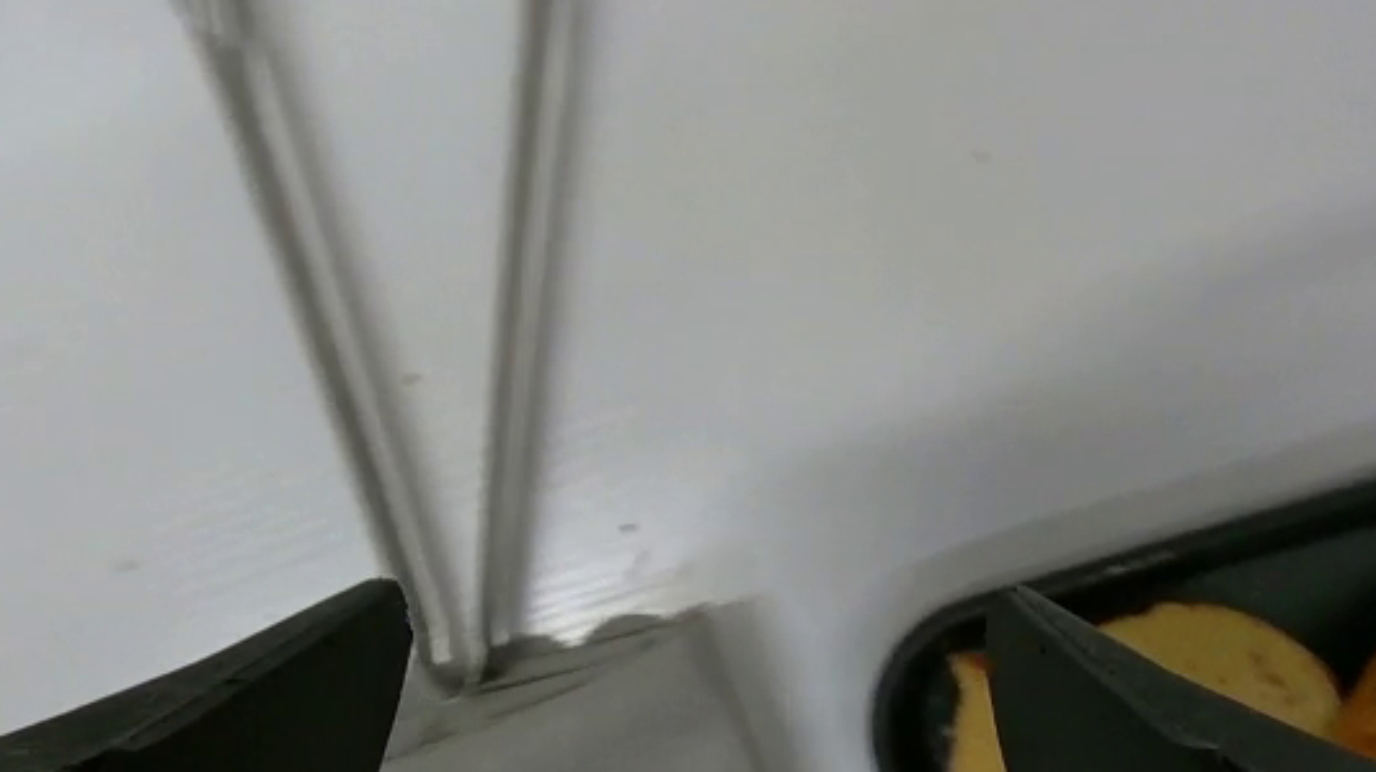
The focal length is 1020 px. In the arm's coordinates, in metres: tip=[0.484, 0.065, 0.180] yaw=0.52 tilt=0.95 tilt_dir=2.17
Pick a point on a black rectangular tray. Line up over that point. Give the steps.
Black rectangular tray: pixel (1330, 566)
Spot straight below the gripper: (778, 583)
Error right in the picture ~ 0.161 m
Error up in the picture ~ 0.006 m
Picture right, in the arm's axes = (cos(yaw), sin(yaw)) = (cos(0.52), sin(0.52)) = (0.868, 0.497)
Picture up, in the arm's axes = (-sin(yaw), cos(yaw)) = (-0.497, 0.868)
Move = error right * picture right + error up * picture up = 0.161 * (0.868, 0.497) + 0.006 * (-0.497, 0.868) = (0.137, 0.085) m
New position = tip + move = (0.484, 0.065) + (0.137, 0.085) = (0.621, 0.150) m
Length of the move = sqrt(0.137**2 + 0.085**2) = 0.161 m
Lined up before moving (within 0.02 m)? 0.161 >= 0.02, so no
